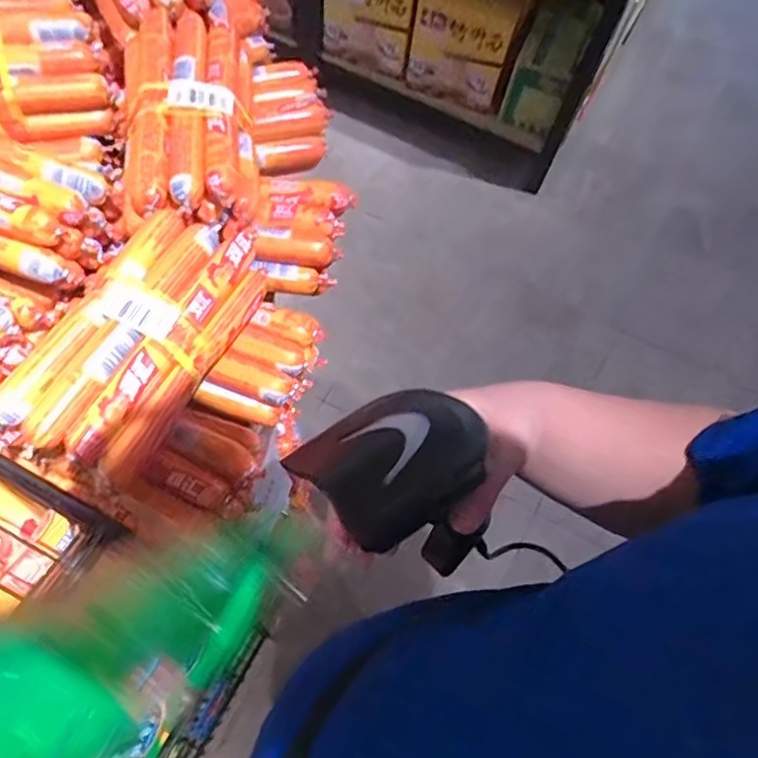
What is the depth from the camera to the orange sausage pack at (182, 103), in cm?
38.4
